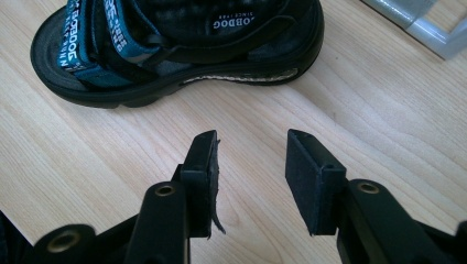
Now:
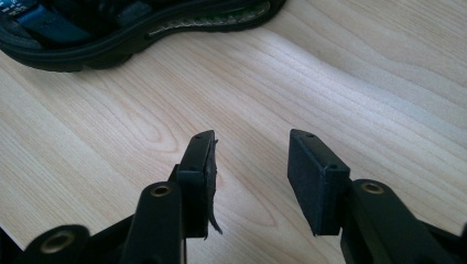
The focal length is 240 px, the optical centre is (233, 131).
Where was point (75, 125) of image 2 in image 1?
[105, 155]
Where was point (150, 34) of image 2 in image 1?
[184, 82]
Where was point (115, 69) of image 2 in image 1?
[147, 108]
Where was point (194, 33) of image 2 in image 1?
[223, 81]
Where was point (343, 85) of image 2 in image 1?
[352, 147]
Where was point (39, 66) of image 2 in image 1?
[79, 103]
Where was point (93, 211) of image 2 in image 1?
hidden
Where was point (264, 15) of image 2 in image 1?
[291, 77]
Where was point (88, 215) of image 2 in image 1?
hidden
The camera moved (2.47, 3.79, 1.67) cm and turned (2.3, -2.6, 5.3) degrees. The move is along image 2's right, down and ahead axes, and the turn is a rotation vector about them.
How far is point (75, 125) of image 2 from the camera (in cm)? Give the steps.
Match in image 1: (105, 155)
Lens distortion: small
With the camera's turn undone = (105, 155) rotated by (-2.3, 2.6, -5.3) degrees = (121, 175)
Parallax in y = 175 - 125 = 50 px
Pixels from centre = 175 - 131 = 44 px
Depth = (focal length · move down - pixels from centre · move ahead) / parallax = (240 · 3.79 - 44 · 1.67) / 50 = (909.6 - 73.48) / 50 = 836.12 / 50 = 16.7 cm
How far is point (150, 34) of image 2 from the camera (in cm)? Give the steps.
Match in image 1: (184, 82)
Lens distortion: small
With the camera's turn undone = (184, 82) rotated by (-2.3, 2.6, -5.3) degrees = (192, 96)
Parallax in y = 96 - 34 = 62 px
Pixels from centre = 96 - 131 = -35 px
Depth = (focal length · move down - pixels from centre · move ahead) / parallax = (240 · 3.79 - (-35) · 1.67) / 62 = (909.6 - (-58.45)) / 62 = 968.05 / 62 = 15.6 cm
